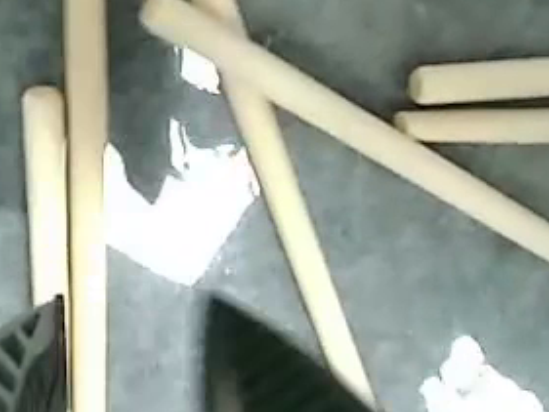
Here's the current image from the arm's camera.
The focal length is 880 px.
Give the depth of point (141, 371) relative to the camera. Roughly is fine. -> About 15 cm.
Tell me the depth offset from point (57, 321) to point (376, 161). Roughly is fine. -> About 2 cm.
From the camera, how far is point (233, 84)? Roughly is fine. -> About 13 cm.
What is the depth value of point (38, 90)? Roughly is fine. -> About 12 cm.
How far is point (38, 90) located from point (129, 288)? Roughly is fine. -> About 4 cm.
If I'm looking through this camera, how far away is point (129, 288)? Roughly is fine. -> About 14 cm.
